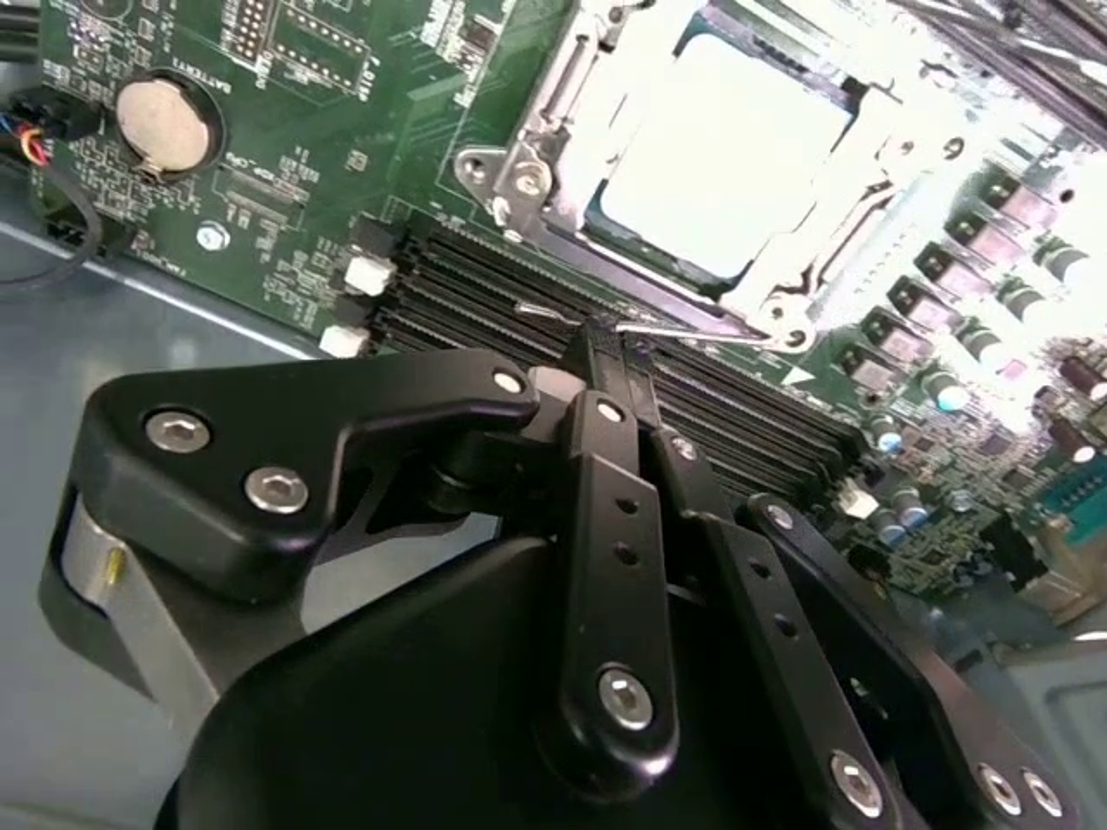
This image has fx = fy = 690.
Please give distance of the cpu at (718, 146) from the socket at (521, 165). Give it in mm. Answer in JSON.
Answer: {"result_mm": 44}
